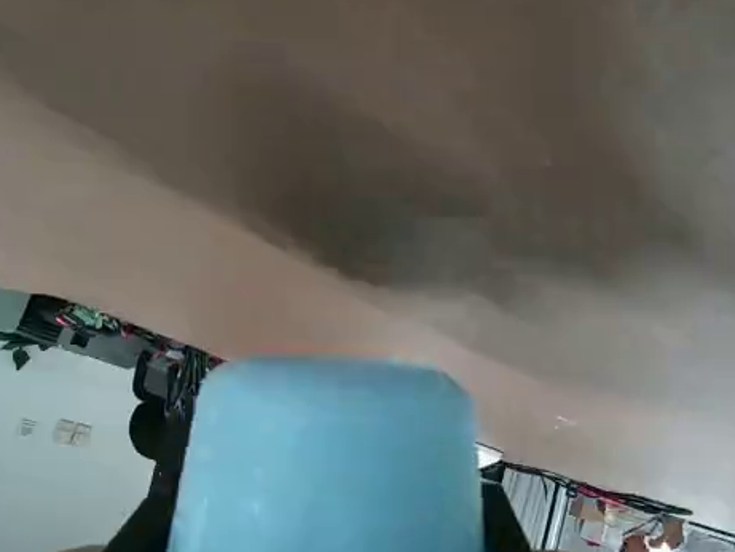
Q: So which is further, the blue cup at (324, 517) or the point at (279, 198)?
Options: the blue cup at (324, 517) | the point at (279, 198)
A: the point at (279, 198)
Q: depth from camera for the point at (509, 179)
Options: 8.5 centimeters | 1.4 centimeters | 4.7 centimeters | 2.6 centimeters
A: 8.5 centimeters
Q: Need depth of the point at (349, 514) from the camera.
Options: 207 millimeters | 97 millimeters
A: 97 millimeters
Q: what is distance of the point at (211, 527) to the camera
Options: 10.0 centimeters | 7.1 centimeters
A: 10.0 centimeters
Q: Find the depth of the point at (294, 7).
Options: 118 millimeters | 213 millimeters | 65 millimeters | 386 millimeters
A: 65 millimeters
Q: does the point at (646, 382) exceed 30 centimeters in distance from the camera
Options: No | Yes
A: No
